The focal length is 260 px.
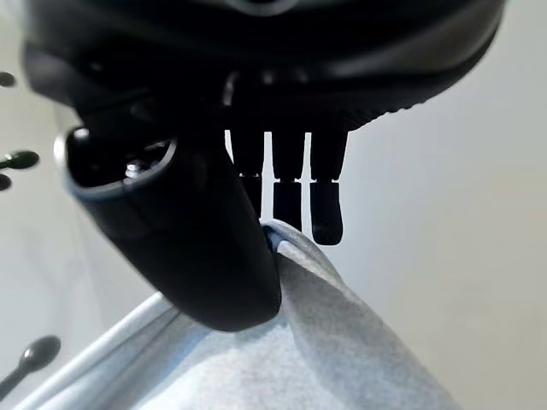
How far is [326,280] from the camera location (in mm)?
95

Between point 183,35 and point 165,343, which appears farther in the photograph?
point 165,343

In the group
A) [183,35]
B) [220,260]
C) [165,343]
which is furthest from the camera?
[165,343]

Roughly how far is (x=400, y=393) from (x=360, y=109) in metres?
0.090

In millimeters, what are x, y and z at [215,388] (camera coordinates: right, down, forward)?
(-22, 66, 98)

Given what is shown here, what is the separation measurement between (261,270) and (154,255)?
0.103 ft

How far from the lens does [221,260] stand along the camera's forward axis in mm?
71

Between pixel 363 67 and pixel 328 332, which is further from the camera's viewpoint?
pixel 328 332

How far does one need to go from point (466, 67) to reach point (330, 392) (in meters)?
0.105

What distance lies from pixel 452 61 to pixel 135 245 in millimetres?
93

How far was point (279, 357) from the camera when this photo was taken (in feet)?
0.300

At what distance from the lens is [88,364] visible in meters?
0.094

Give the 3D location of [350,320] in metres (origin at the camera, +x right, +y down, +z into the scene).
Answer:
(0.027, 0.038, 0.091)

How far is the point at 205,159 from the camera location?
6.0 cm

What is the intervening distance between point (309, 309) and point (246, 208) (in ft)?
0.149

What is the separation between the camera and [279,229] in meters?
0.105

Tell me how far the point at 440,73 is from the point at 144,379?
0.137 m

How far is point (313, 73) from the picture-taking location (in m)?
0.058

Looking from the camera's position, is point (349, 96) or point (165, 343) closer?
point (349, 96)

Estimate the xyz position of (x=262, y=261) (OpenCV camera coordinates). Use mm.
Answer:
(-3, 15, 81)

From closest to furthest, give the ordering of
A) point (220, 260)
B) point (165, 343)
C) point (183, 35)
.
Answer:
1. point (183, 35)
2. point (220, 260)
3. point (165, 343)

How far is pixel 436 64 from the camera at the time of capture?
6.3cm

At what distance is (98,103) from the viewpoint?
56mm
